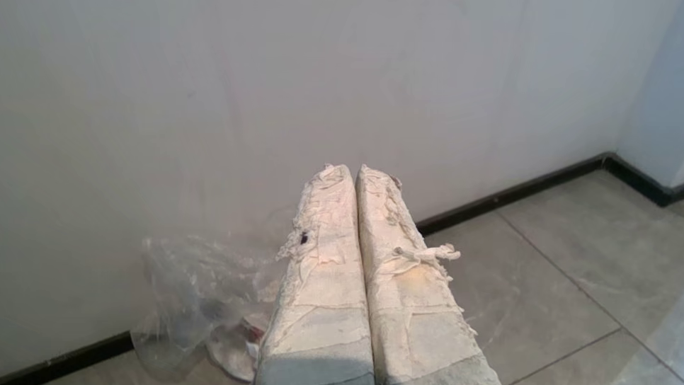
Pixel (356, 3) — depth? About 26.4 inches.
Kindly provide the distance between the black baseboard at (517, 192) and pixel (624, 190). About 11.1 inches.
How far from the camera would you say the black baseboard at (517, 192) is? About 45.2 inches.
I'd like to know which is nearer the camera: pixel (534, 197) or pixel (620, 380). Pixel (620, 380).
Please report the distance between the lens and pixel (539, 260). About 39.9 inches.
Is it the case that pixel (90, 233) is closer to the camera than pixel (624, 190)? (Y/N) Y.
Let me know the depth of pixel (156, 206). About 27.8 inches.
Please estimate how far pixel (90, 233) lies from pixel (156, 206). About 4.2 inches.
